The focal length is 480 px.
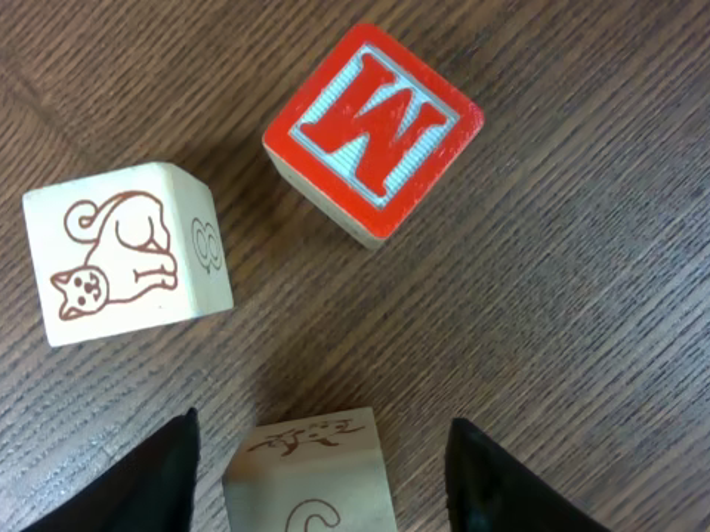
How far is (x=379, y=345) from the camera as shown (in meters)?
0.117

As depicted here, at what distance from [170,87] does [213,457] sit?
0.093m

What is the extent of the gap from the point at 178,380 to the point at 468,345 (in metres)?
0.072

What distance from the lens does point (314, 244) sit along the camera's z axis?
0.117 m

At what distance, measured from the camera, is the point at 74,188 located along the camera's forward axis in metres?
0.086

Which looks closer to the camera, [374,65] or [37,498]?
[374,65]

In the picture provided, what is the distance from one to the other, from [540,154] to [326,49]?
5.8 cm

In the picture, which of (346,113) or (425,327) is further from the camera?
(425,327)

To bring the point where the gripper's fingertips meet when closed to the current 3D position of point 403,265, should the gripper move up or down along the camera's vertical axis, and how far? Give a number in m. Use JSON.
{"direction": "up", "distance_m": 0.035}

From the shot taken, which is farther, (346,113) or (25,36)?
(25,36)

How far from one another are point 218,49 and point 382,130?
0.058 m

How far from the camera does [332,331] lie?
11.7 centimetres

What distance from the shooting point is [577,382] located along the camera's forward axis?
0.388 ft

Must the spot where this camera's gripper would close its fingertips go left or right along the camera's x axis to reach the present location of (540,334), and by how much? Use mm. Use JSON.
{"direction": "right", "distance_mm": 51}

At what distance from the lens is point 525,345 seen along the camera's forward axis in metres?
0.118

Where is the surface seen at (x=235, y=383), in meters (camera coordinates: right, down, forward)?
(-0.029, 0.029, 0.116)

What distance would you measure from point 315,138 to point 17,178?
84 mm

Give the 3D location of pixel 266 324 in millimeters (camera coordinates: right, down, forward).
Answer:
(-22, 14, 117)

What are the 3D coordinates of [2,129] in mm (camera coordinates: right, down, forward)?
(-91, -35, 116)

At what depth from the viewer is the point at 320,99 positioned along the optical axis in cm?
8.8

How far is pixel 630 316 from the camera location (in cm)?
11.9

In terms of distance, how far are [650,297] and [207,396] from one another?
11.0cm

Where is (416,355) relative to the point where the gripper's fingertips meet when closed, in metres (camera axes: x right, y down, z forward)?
(0.021, -0.013, 0.023)

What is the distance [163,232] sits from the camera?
0.086 metres

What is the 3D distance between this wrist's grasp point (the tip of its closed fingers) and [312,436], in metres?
0.009
